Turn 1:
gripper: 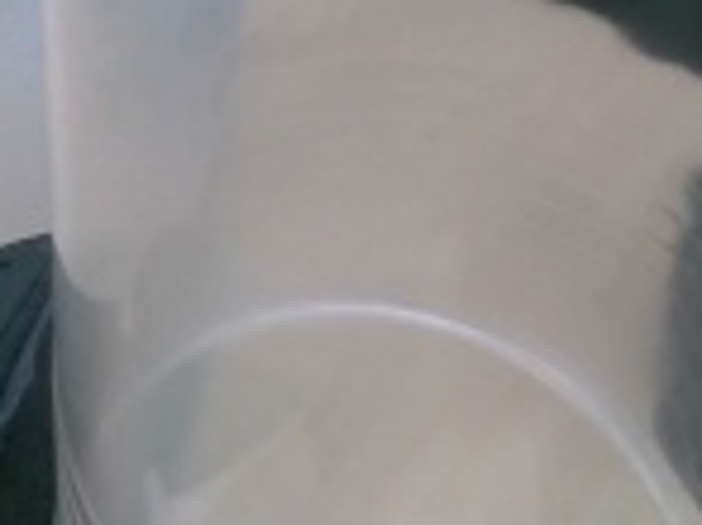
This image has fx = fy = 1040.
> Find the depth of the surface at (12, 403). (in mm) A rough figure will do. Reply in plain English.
From the lens, the surface at (12, 403) is about 77 millimeters away.
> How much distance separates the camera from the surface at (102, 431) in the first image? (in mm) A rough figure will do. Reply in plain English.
The camera's distance to the surface at (102, 431) in the first image comes out to 82 millimeters.
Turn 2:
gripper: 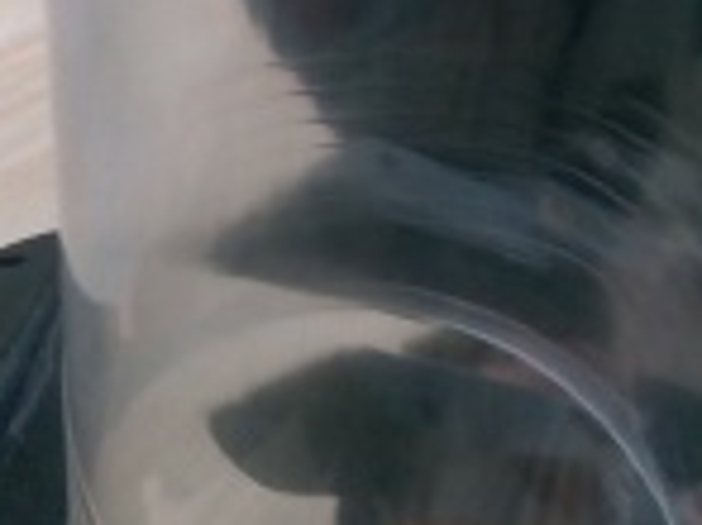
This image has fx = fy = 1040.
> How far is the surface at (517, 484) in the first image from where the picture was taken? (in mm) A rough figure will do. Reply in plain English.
The surface at (517, 484) in the first image sits 72 millimeters from the camera.
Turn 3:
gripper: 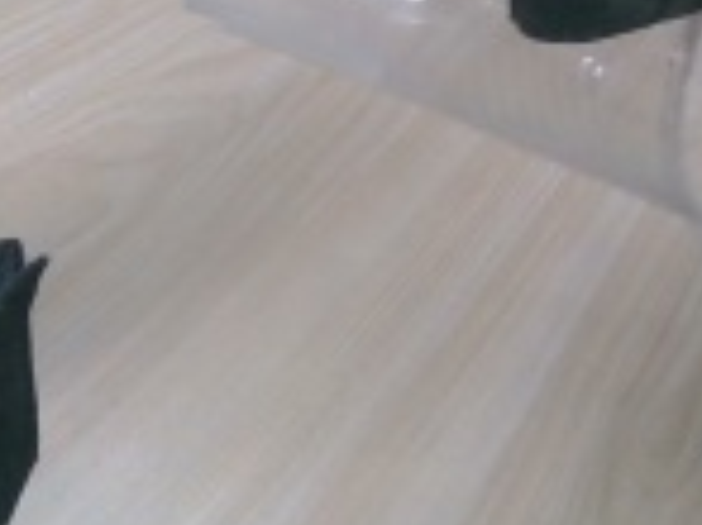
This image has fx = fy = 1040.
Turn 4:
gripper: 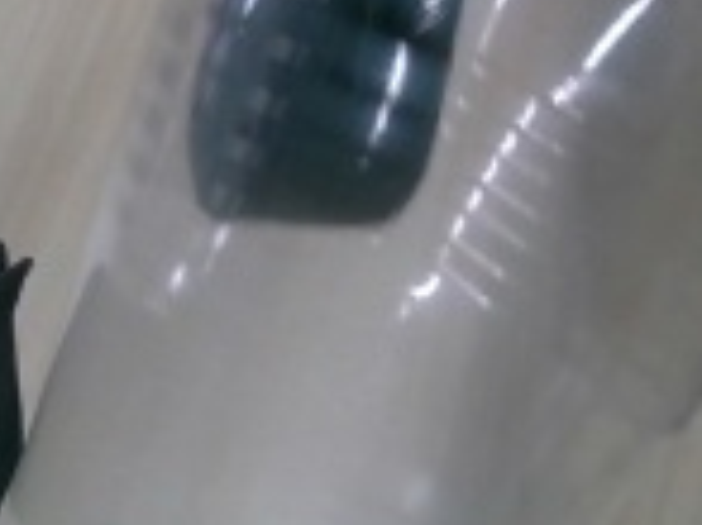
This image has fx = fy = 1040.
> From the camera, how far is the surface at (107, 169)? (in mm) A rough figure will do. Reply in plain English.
The estimated depth of the surface at (107, 169) from the camera is 226 millimeters.
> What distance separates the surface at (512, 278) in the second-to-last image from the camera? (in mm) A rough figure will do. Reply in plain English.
The image puts the surface at (512, 278) in the second-to-last image at a depth of 315 millimeters.
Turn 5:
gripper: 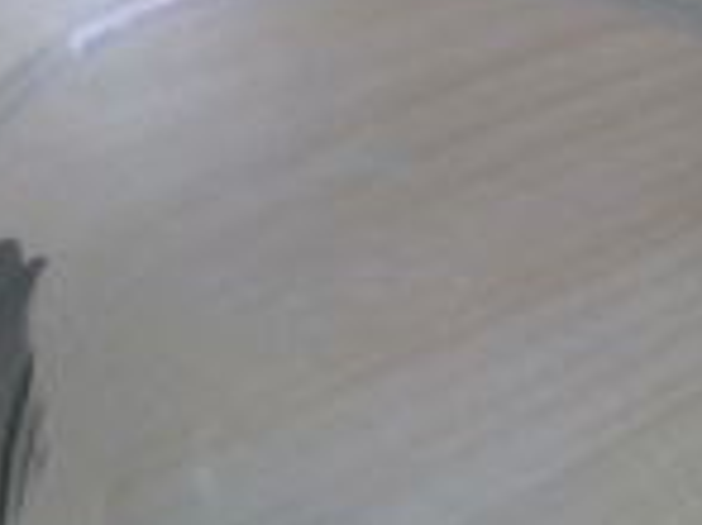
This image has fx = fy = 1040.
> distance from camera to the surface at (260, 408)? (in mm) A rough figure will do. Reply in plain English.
The range from the camera to the surface at (260, 408) is 160 millimeters.
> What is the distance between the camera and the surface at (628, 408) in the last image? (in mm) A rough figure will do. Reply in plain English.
The camera sees the surface at (628, 408) in the last image at a depth of 172 millimeters.
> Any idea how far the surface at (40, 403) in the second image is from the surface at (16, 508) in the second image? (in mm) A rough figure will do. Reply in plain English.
The distance from the surface at (40, 403) in the second image to the surface at (16, 508) in the second image is 9 millimeters.
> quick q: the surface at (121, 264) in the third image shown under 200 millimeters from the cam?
No
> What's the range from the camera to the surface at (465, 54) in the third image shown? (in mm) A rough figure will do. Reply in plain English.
The surface at (465, 54) in the third image shown appears at a camera distance of 139 millimeters.
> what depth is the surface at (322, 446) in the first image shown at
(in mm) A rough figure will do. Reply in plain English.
The estimated depth of the surface at (322, 446) in the first image shown from the camera is 74 millimeters.
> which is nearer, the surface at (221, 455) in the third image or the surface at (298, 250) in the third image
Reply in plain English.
Between the surface at (221, 455) in the third image and the surface at (298, 250) in the third image, the one closer to the camera is the surface at (221, 455) in the third image.
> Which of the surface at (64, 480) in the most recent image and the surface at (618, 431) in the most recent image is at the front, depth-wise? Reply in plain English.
Measured from the camera, the closer of the surface at (64, 480) in the most recent image and the surface at (618, 431) in the most recent image is the surface at (64, 480) in the most recent image.
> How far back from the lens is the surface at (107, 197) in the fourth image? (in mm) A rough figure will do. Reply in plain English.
The surface at (107, 197) in the fourth image has a depth from the camera of 213 millimeters.
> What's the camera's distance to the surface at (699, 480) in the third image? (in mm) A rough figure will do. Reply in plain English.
The surface at (699, 480) in the third image lies at roughly 281 millimeters from the camera.
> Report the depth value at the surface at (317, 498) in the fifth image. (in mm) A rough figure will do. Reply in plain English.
Along the camera's viewing axis, the surface at (317, 498) in the fifth image is 154 millimeters out.
